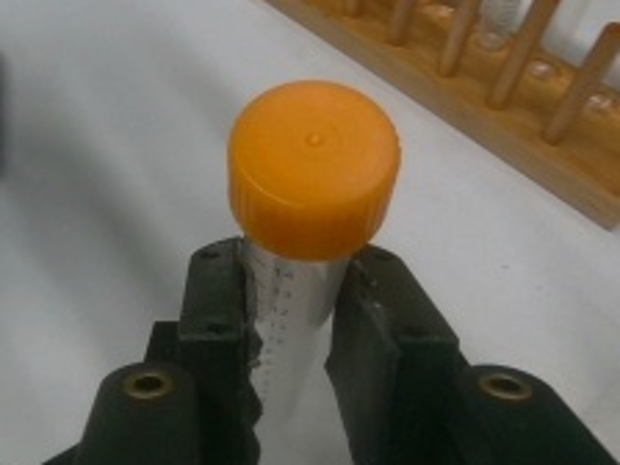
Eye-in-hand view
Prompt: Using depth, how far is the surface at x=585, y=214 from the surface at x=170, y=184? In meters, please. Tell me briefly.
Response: The estimated distance from the surface at x=170, y=184 to the surface at x=585, y=214 is 0.183 meters.

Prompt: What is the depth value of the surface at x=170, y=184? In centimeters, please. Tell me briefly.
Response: From the viewpoint of this photo, the surface at x=170, y=184 is 26.3 centimeters away.

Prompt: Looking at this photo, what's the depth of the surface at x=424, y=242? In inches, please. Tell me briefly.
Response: From the lens, the surface at x=424, y=242 is about 10.3 inches away.

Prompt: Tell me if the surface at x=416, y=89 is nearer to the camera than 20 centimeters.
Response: no

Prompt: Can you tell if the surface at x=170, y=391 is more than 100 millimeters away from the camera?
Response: no

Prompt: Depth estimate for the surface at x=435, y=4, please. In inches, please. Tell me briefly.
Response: The camera is separated from the surface at x=435, y=4 by 13.5 inches.

